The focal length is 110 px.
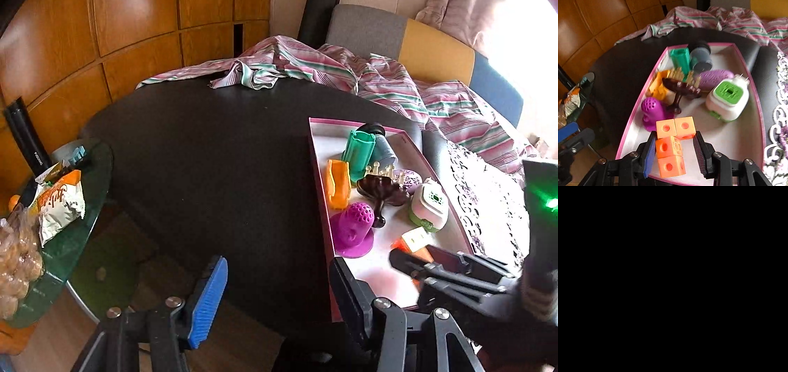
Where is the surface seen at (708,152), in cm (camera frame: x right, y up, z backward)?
(2.9, -4.8, -7.7)

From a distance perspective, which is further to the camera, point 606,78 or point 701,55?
point 606,78

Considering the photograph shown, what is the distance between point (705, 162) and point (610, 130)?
0.693 feet

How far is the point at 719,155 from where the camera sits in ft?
0.23

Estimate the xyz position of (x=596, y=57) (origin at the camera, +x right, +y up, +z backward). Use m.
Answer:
(-0.627, 0.315, -0.709)

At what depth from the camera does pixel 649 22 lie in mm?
935

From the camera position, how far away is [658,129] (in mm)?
109

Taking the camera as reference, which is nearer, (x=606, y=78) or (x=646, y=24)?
(x=606, y=78)

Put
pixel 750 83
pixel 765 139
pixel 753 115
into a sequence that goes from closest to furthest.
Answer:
pixel 765 139
pixel 753 115
pixel 750 83

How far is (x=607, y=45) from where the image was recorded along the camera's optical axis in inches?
29.24

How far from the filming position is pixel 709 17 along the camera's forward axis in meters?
0.47

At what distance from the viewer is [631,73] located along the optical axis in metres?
0.32

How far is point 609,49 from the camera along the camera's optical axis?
0.77 m

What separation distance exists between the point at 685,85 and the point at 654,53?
0.28 meters

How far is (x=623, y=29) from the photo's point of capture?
79.1 centimetres

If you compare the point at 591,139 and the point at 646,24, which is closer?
the point at 591,139

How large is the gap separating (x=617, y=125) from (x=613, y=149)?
2.06 inches

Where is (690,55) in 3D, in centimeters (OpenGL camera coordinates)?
(3.6, 7.8, -21.4)

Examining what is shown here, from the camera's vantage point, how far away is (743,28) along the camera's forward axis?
413mm

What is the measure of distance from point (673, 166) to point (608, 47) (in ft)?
3.24

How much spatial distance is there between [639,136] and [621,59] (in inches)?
15.53

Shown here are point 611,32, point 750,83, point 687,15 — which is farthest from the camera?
point 611,32

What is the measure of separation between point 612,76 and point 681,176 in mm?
376
